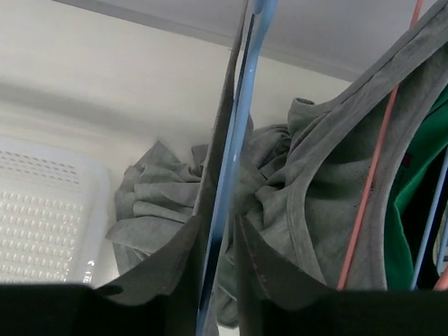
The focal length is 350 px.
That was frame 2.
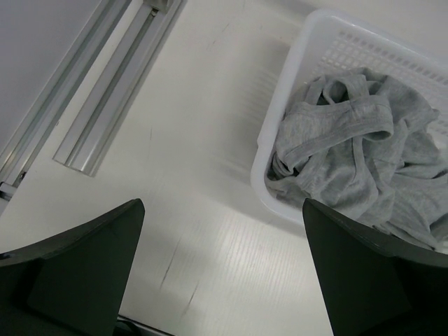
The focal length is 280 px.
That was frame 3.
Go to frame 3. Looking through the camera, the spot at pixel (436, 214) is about 0.353 metres away.
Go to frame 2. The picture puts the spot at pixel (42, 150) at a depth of 0.405 metres.
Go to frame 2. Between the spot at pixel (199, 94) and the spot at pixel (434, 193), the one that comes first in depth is the spot at pixel (434, 193).
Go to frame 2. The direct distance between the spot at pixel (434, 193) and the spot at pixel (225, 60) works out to 0.433 metres.
